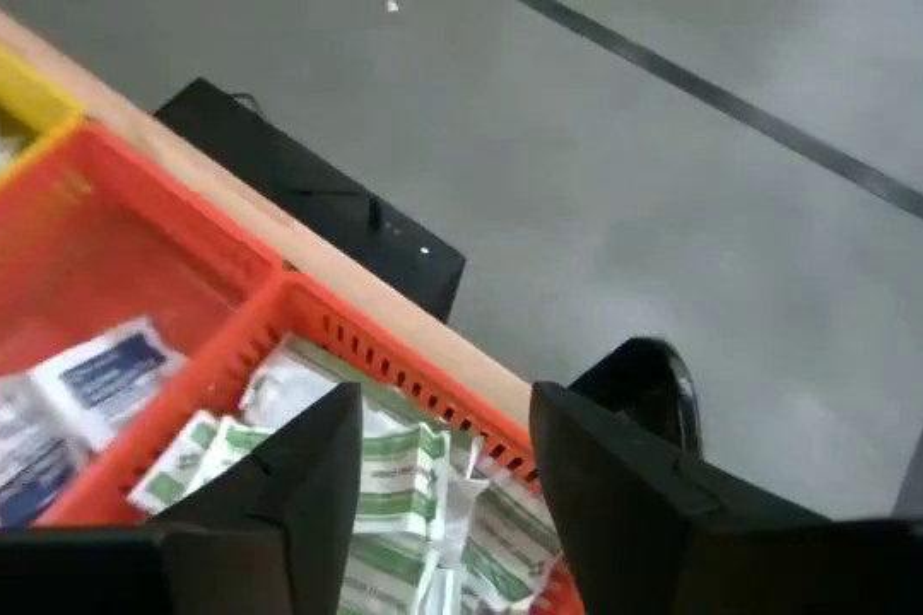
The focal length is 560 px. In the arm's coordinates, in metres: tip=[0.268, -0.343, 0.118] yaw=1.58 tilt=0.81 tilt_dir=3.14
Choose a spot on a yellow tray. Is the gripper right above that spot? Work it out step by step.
Yellow tray: pixel (36, 111)
Spot straight below the gripper: (432, 464)
Error right in the picture ~ -0.172 m
Error up in the picture ~ 0.155 m
Picture right, in the arm's axes = (cos(yaw), sin(yaw)) = (cos(1.58), sin(1.58)) = (-0.009, 1.000)
Picture up, in the arm's axes = (-sin(yaw), cos(yaw)) = (-1.000, -0.009)
Move = error right * picture right + error up * picture up = -0.172 * (-0.009, 1.000) + 0.155 * (-1.000, -0.009) = (-0.153, -0.173) m
New position = tip + move = (0.268, -0.343) + (-0.153, -0.173) = (0.115, -0.516) m
Distance to move = sqrt((-0.153)**2 + (-0.173)**2) = 0.231 m
Lined up (within 0.02 m)? 0.231 >= 0.02, so no
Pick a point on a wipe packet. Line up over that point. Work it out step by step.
Wipe packet: pixel (158, 492)
Spot straight below the gripper: (432, 464)
Error right in the picture ~ -0.084 m
Error up in the picture ~ -0.008 m
Picture right, in the arm's axes = (cos(yaw), sin(yaw)) = (cos(1.58), sin(1.58)) = (-0.009, 1.000)
Picture up, in the arm's axes = (-sin(yaw), cos(yaw)) = (-1.000, -0.009)
Move = error right * picture right + error up * picture up = -0.084 * (-0.009, 1.000) + (-0.008) * (-1.000, -0.009) = (0.009, -0.084) m
New position = tip + move = (0.268, -0.343) + (0.009, -0.084) = (0.277, -0.427) m
Distance to move = sqrt(0.009**2 + (-0.084)**2) = 0.084 m
Lined up to begin with (within 0.02 m)? 0.084 >= 0.02, so no
